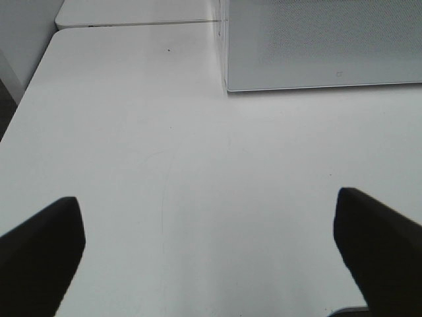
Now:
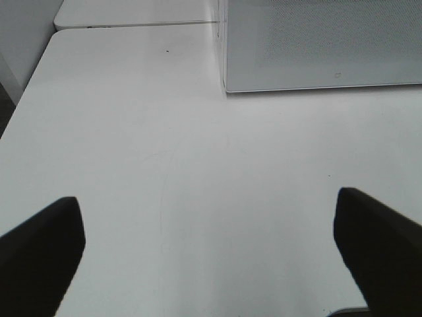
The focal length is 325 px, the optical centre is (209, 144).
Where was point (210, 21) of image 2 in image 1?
[211, 20]
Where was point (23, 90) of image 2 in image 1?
[24, 89]
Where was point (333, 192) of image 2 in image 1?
[334, 192]
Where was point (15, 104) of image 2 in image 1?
[17, 104]
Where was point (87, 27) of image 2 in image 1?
[88, 26]
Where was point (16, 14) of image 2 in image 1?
[18, 14]
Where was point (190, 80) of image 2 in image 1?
[192, 80]
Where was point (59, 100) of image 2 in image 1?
[60, 100]
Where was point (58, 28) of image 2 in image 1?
[59, 27]
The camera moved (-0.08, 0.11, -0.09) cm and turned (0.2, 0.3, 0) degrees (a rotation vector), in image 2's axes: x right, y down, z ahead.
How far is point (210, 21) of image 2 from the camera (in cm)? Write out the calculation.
Same point in image 1: (211, 20)
Lens distortion: small
Without the rotation = (211, 20) rotated by (-0.2, -0.3, 0) degrees = (209, 21)
Shift in x = 209 - 210 = -1 px, too small to triangulate
Depth ≈ 70.3 cm
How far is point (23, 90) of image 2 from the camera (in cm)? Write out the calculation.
Same point in image 1: (24, 89)
Lens distortion: small
Without the rotation = (24, 89) rotated by (-0.2, -0.3, 0) degrees = (22, 90)
Shift in x = 22 - 23 = -1 px, too small to triangulate
Depth ≈ 57.9 cm
